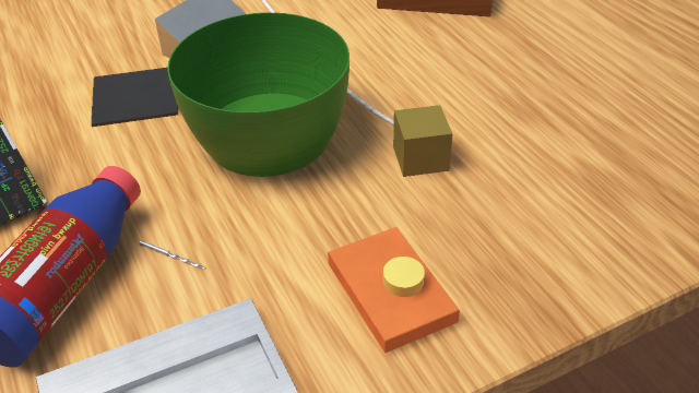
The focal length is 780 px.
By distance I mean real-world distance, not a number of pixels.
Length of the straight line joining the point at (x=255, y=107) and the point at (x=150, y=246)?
About 0.162 m.

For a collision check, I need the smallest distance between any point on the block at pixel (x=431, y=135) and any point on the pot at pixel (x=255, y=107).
About 0.037 m.

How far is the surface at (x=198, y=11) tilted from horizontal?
About 29 deg.

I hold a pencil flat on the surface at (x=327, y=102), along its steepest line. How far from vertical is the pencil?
About 4 deg.

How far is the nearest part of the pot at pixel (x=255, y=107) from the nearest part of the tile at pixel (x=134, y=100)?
About 0.029 m.

